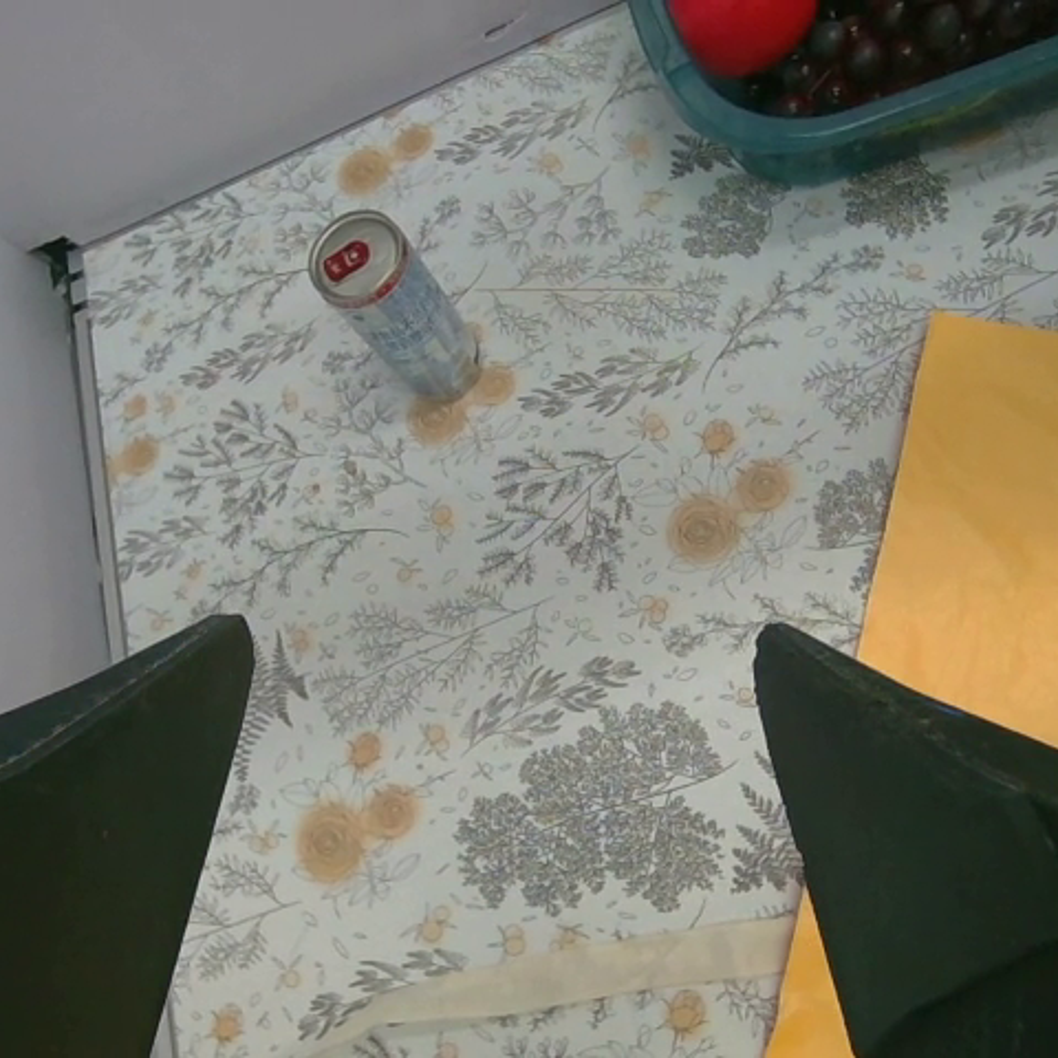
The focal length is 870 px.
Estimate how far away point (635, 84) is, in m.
0.570
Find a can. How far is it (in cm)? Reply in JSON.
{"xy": [371, 274], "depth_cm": 42.8}
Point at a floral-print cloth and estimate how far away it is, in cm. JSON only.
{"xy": [508, 594], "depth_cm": 50.9}
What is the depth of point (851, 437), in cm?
47.6
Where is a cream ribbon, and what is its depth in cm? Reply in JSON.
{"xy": [732, 948], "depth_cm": 43.1}
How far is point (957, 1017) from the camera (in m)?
0.084
